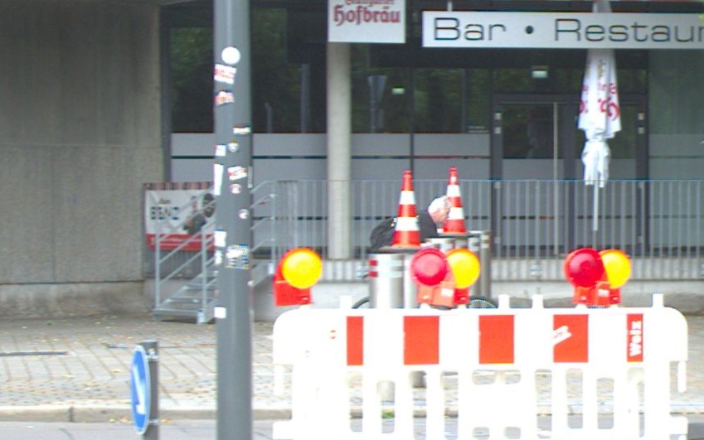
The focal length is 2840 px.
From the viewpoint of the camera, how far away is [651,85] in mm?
42417

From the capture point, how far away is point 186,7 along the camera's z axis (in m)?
43.6

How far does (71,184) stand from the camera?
42.0m

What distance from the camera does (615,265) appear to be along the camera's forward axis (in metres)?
40.3

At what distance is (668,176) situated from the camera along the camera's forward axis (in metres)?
44.7

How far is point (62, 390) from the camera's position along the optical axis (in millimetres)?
26288

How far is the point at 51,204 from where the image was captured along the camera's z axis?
4183cm

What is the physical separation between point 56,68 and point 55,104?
0.54 m

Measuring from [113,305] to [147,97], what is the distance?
3.17 meters

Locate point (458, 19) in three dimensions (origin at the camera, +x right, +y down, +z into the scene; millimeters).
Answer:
(1546, -2894, 41295)

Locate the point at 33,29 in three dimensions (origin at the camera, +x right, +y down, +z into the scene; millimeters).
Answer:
(-4628, -2752, 41664)

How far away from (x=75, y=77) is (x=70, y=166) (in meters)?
1.29

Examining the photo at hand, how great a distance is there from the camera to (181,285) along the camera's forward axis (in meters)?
43.1

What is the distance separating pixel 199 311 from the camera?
1572 inches

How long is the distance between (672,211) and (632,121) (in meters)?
2.96

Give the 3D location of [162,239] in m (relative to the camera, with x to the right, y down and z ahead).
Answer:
(-2.86, 0.30, 43.17)
